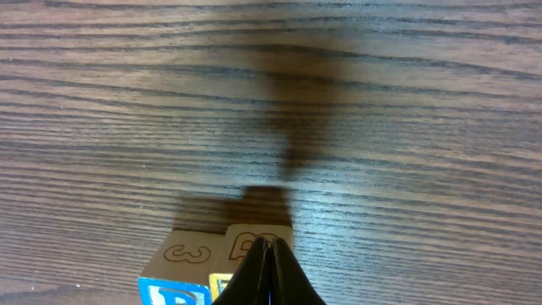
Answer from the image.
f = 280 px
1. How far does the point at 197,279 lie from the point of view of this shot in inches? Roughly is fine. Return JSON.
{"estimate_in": 4}
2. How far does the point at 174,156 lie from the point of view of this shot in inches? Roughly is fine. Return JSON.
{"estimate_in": 5}
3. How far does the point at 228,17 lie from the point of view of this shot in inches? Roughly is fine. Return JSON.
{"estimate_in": 4}
